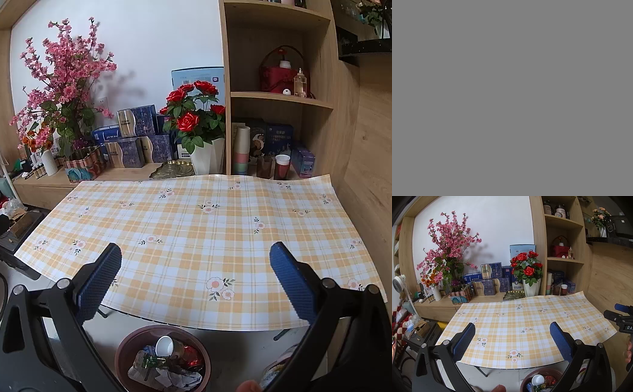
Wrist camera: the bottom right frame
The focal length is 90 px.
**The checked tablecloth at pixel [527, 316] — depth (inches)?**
roughly 23.4 in

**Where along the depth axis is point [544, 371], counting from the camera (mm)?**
roughly 383 mm

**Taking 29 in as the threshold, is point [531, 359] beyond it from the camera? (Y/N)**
N

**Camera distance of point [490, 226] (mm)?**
roughly 825 mm

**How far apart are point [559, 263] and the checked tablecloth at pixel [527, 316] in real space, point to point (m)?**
roughly 0.815 m

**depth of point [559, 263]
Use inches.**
roughly 38.3 in

